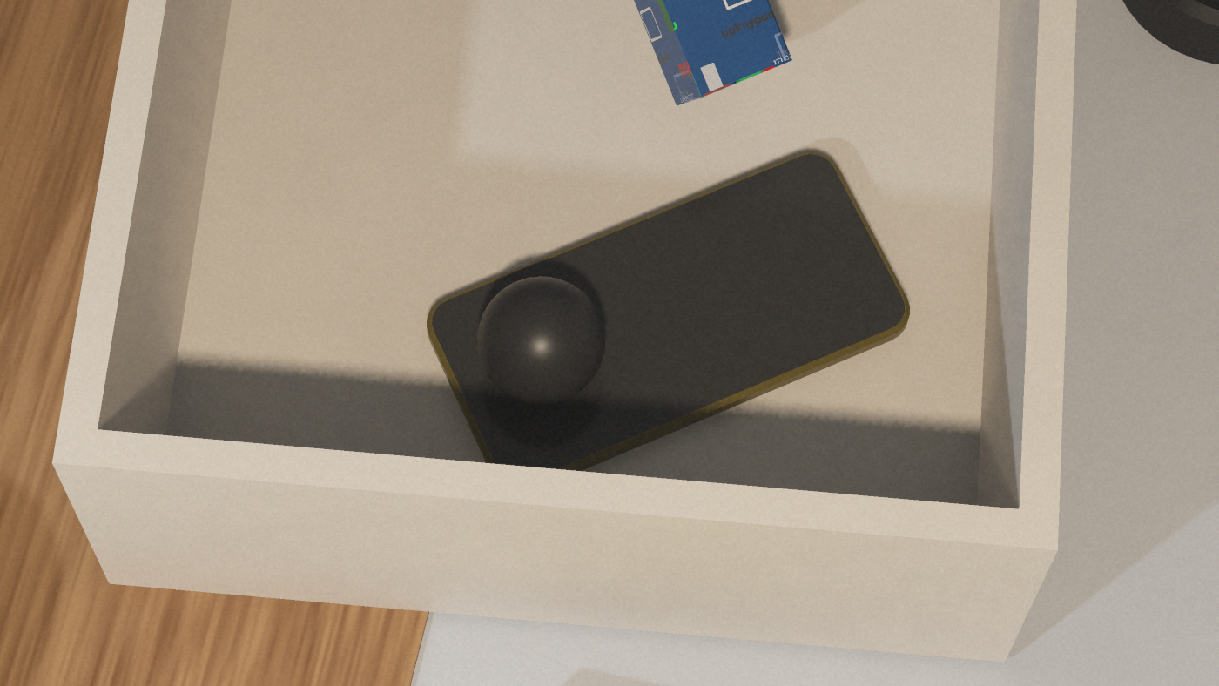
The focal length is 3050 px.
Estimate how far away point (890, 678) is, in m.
1.014
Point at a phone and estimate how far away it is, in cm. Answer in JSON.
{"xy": [689, 314], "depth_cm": 104.7}
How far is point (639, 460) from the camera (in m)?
1.035
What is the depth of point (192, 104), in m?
1.035
